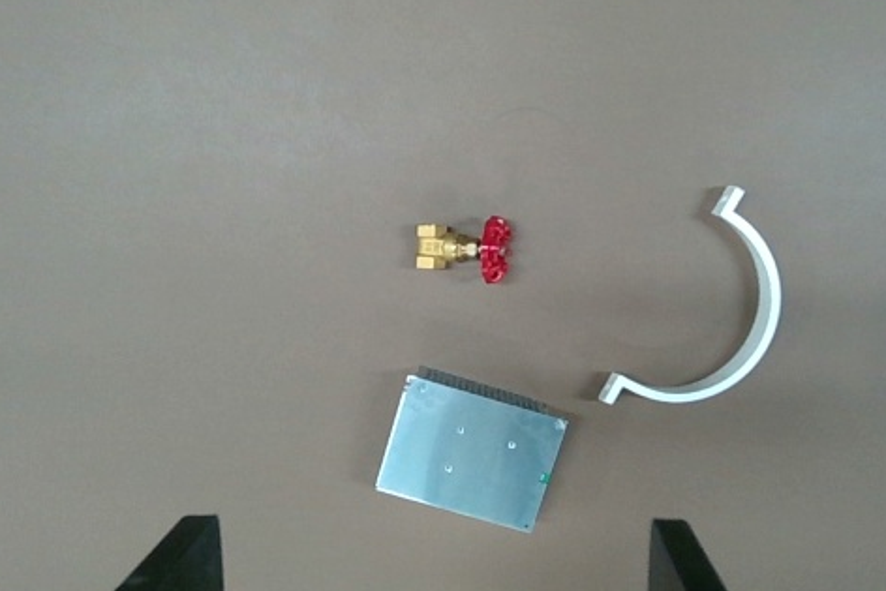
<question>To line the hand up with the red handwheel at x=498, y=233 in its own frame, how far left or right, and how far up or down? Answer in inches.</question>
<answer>You'd move 0.9 inches to the right and 2.6 inches up.</answer>
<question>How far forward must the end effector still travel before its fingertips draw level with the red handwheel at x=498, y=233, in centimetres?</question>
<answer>I'd say 39.0 centimetres.</answer>
